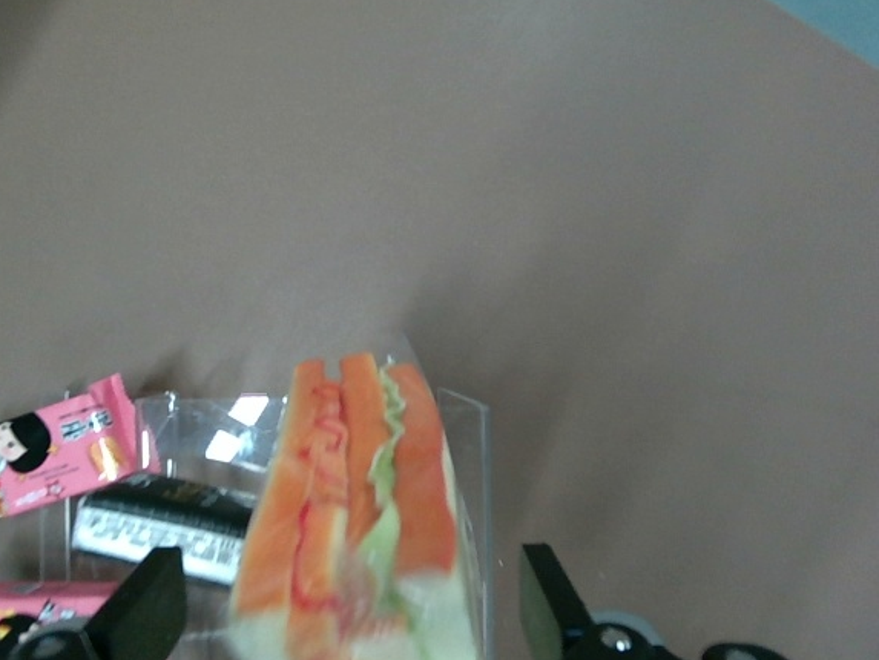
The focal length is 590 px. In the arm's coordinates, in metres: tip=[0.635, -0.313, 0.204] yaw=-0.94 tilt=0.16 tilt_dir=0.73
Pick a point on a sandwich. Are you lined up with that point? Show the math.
Sandwich: pixel (352, 620)
Spot straight below the gripper: (357, 552)
Error right in the image ≈ 0.002 m
Error up in the image ≈ -0.004 m
Image right, in the arm's axes = (cos(yaw), sin(yaw)) = (cos(-0.94), sin(-0.94)) = (0.590, -0.808)
Image up, in the arm's axes = (-sin(yaw), cos(yaw)) = (0.808, 0.590)
Move = error right × image right + error up × image up = 0.002 × (0.590, -0.808) + (-0.004) × (0.808, 0.590) = (-0.002, -0.004) m
Target = tip + move = (0.635, -0.313) + (-0.002, -0.004) = (0.633, -0.317) m
Distance to move = √((-0.002)² + (-0.004)²) = 0.004 m
Lined up (within 0.02 m)? 0.004 < 0.02, so yes
